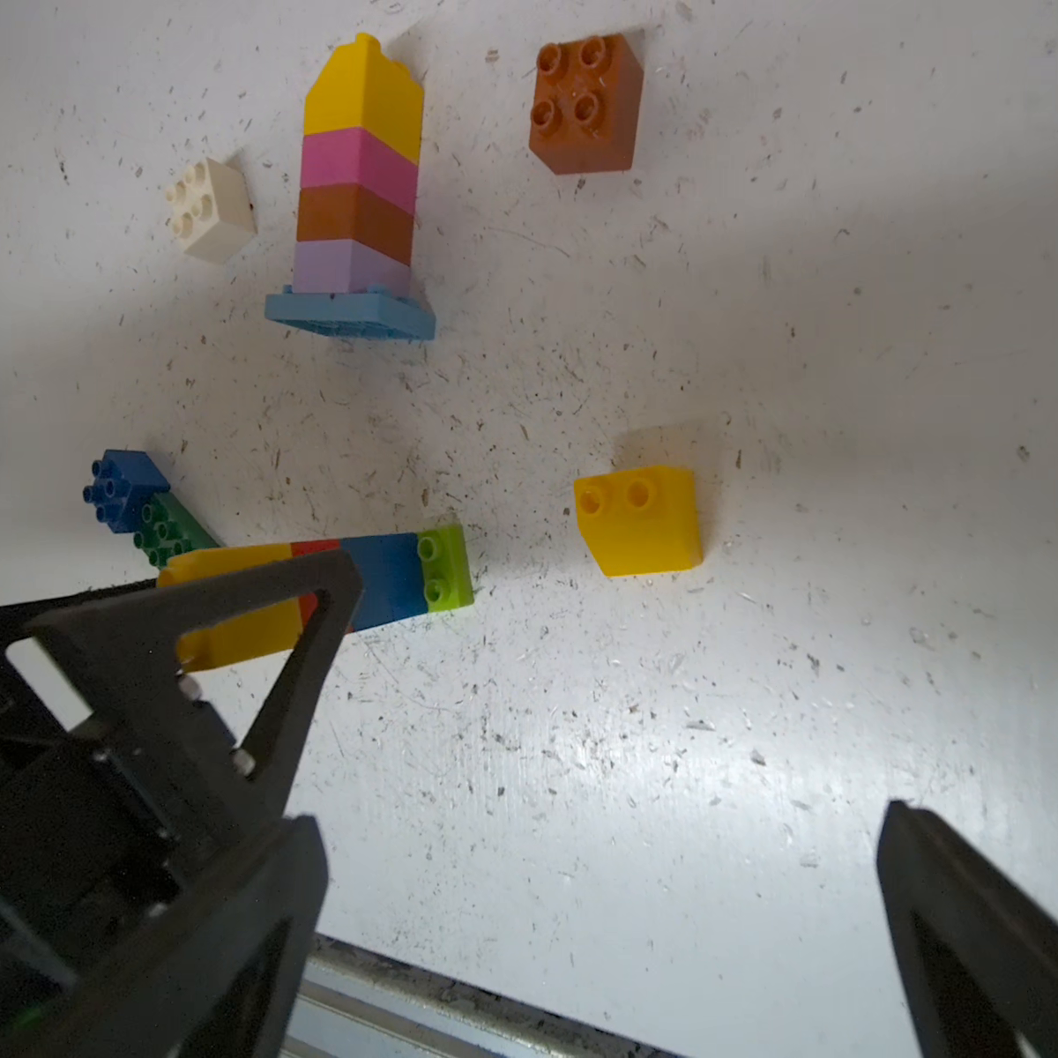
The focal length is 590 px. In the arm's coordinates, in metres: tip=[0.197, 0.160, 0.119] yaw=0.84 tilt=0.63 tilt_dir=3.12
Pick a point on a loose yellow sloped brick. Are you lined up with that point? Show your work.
Loose yellow sloped brick: at (635, 522)
Spot straight below the gripper: (737, 680)
Gap right in the picture ≈ -0.025 m
Gap up in the picture ≈ 0.049 m
Picture right, in the arm's axes = (cos(yaw), sin(yaw)) = (cos(0.84), sin(0.84)) = (0.667, 0.745)
Picture up, in the arm's axes = (-sin(yaw), cos(yaw)) = (-0.745, 0.667)
Move = gap right · picture right + gap up · picture up = -0.025 · (0.667, 0.745) + 0.049 · (-0.745, 0.667) = (-0.053, 0.014) m
New position = tip + move = (0.197, 0.160) + (-0.053, 0.014) = (0.144, 0.174) m
Distance to move = √((-0.053)² + 0.014²) = 0.055 m
Lined up (within 0.02 m)? 0.055 ≥ 0.02, so no
